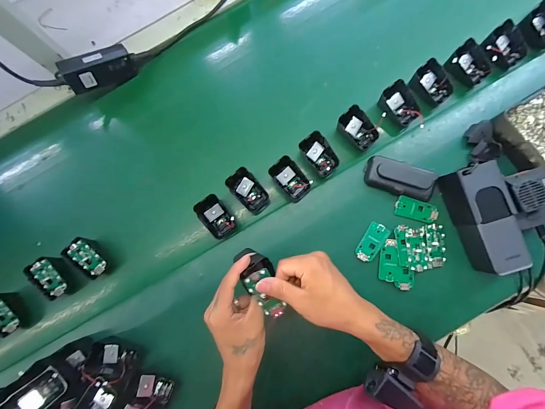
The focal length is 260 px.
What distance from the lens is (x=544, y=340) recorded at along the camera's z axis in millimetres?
1004

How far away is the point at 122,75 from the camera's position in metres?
0.504

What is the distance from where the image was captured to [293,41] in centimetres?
61.3

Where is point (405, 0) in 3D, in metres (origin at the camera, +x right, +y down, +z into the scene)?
(0.273, -0.420, 0.541)

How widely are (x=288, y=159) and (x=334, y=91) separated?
17.1 cm

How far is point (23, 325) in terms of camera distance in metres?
0.445

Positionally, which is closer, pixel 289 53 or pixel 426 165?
pixel 426 165

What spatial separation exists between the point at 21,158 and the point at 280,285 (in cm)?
60.4

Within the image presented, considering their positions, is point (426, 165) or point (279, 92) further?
point (279, 92)

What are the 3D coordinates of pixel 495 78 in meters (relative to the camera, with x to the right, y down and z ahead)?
(0.392, -0.221, 0.462)

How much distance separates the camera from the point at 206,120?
24.76 inches

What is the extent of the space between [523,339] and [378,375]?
114.7cm

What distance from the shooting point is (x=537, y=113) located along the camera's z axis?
41.0 centimetres

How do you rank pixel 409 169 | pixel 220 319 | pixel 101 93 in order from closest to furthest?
1. pixel 220 319
2. pixel 409 169
3. pixel 101 93

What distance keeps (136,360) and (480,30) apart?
0.845 m

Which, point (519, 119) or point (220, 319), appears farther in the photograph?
point (519, 119)

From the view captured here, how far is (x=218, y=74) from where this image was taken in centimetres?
61.3

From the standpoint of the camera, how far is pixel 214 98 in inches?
24.48

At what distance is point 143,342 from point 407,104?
1.921 ft

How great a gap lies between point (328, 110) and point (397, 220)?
0.227 metres

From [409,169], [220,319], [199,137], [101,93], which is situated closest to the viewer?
[220,319]

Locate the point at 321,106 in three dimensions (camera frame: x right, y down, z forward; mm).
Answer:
(90, -179, 482)

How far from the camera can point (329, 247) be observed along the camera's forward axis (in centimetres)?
42.7
